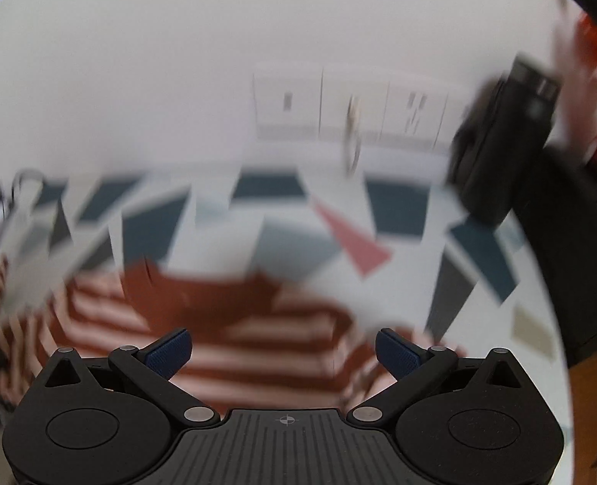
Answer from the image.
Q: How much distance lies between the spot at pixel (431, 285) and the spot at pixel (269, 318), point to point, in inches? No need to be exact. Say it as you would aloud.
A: seven inches
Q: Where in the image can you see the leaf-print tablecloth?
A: no leaf-print tablecloth in this image
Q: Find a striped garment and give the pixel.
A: (204, 324)
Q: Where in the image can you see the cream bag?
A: not in view
